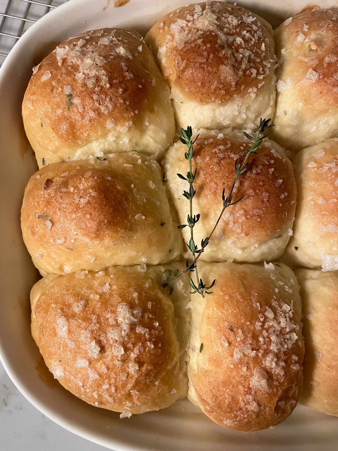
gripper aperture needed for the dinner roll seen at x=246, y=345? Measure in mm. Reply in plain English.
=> The dinner roll seen at x=246, y=345 is roughly 51mm across.
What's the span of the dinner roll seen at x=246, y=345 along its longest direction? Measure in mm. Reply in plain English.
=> The actual length of the dinner roll seen at x=246, y=345 is close to 75mm.
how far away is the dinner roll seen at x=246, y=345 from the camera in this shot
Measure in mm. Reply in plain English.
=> The range from the camera to the dinner roll seen at x=246, y=345 is 194mm.
